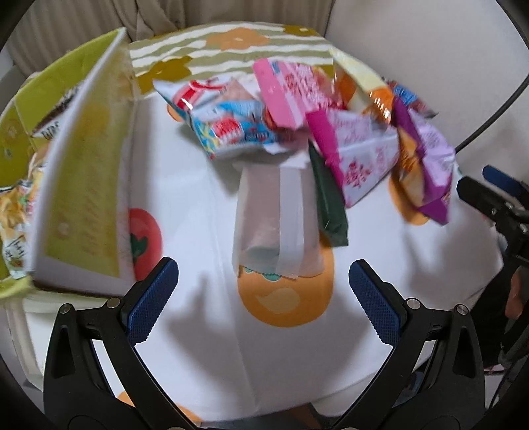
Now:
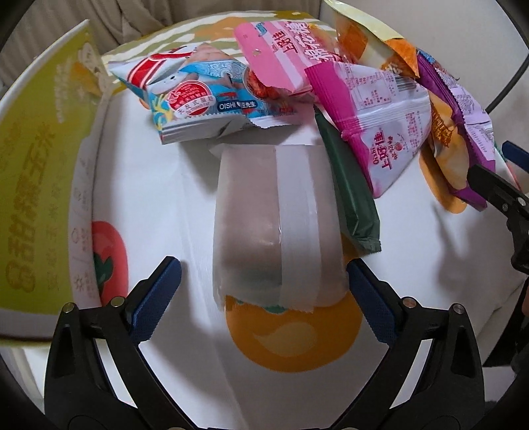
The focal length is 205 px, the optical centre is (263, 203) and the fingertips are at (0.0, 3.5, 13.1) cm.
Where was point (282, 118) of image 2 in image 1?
[284, 145]
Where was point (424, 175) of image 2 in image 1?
[390, 194]
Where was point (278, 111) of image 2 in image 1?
[282, 139]
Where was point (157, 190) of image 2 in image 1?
[188, 189]
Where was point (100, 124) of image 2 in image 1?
[132, 125]
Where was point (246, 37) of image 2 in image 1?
[263, 74]
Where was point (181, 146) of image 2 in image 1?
[209, 157]
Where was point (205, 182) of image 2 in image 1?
[226, 186]
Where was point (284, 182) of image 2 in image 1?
[285, 194]
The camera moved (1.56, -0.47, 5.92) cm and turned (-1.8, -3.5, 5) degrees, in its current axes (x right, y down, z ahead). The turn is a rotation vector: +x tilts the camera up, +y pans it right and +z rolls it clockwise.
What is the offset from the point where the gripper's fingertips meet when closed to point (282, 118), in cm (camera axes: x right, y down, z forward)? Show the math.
In image 1: (284, 145)
Lens distortion: too large to triangulate
Estimated depth ≈ 14.5 cm
Right of the camera ≈ 1.4 cm
Down from the camera ≈ -6.4 cm
From the fingertips = (right, down, depth) - fingertips = (1.4, -6.4, 14.5) - (0.0, 3.5, 13.1) = (1.4, -9.9, 1.4) cm
Would the fingertips close on that exact spot? no
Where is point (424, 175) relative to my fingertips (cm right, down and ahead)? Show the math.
In image 1: (390, 194)
Lens distortion: too large to triangulate
Estimated depth ≈ 15.2 cm
Right of the camera ≈ 15.5 cm
Down from the camera ≈ -2.8 cm
From the fingertips = (right, down, depth) - fingertips = (15.5, -2.8, 15.2) - (0.0, 3.5, 13.1) = (15.5, -6.3, 2.1) cm
Would the fingertips close on that exact spot? no
